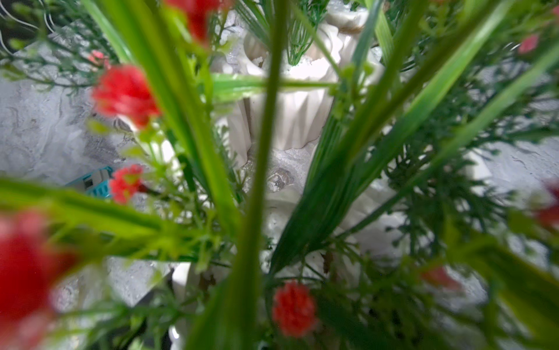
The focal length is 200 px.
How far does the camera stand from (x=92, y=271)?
15.8 cm

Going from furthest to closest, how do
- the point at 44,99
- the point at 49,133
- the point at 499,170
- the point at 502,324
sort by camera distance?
the point at 44,99 > the point at 49,133 > the point at 499,170 > the point at 502,324

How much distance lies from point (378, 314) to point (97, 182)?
23.7cm

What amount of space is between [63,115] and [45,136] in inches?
1.15

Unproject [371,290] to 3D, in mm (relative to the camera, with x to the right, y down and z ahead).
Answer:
(38, 42, 75)

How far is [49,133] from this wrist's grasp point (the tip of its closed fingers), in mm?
301

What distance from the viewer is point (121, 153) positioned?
0.667 feet

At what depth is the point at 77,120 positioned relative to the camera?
0.230 metres

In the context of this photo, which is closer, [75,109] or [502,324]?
[502,324]

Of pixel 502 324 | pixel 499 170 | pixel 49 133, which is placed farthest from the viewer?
pixel 49 133

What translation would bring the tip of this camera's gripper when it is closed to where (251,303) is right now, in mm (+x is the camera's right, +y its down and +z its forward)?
(-6, -22, -50)

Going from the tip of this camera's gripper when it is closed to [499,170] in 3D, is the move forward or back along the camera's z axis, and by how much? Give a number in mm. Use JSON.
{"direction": "forward", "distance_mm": 93}

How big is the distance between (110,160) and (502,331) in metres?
0.293

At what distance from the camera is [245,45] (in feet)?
0.519

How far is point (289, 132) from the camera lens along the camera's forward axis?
0.602 ft

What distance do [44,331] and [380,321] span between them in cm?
10.2

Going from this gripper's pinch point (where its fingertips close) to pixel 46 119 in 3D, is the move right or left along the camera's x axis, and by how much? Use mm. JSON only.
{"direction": "left", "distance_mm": 270}

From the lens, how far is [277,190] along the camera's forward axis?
187mm

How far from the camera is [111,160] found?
0.205m

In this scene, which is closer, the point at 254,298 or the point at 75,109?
the point at 254,298

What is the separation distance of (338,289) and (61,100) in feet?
1.182

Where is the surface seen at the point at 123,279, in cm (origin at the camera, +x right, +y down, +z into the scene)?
(-11.9, 8.0, 15.5)

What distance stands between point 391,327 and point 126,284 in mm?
182

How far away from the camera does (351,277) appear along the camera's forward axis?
0.312ft

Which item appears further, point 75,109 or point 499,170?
point 75,109

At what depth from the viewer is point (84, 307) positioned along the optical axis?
0.146 m

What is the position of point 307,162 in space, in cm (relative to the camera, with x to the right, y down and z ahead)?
(3.5, -1.0, 20.0)
